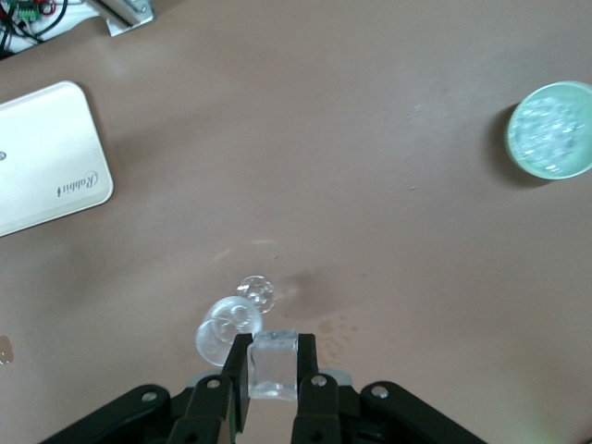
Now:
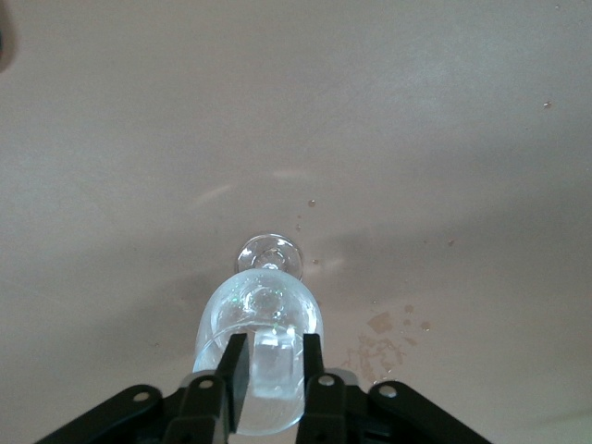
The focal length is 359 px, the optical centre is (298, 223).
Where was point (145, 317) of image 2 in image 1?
[189, 327]
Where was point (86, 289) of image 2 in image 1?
[156, 311]
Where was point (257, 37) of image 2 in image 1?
[239, 168]
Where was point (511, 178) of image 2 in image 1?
[396, 234]
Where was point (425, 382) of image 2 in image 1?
[359, 365]
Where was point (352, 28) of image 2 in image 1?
[290, 158]
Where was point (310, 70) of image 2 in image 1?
[269, 183]
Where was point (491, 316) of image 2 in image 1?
[397, 321]
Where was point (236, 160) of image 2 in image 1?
[232, 235]
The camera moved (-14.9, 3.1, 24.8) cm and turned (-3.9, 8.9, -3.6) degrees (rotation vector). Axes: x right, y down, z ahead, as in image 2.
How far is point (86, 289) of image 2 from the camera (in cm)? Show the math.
In image 1: (156, 311)
Lens distortion: small
With the camera's turn undone = (156, 311) rotated by (3.9, -8.9, 3.6) degrees = (84, 280)
Shift in y = 280 − 289 = -9 px, too small to triangulate
Estimated depth ≈ 36.5 cm
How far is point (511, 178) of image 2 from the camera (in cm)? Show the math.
In image 1: (396, 234)
Lens distortion: small
With the camera's turn undone = (396, 234) rotated by (3.9, -8.9, 3.6) degrees = (338, 214)
Shift in x = 338 − 511 = -173 px
Pixels from centre = 338 − 298 = 40 px
Depth = (focal length × move right − pixels from centre × move ahead) ÷ shift = (359 × (-14.9) − 40 × 24.8) ÷ (-173) = (-5349.1 − 992) ÷ (-173) = -6341.1 ÷ (-173) = 36.7 cm
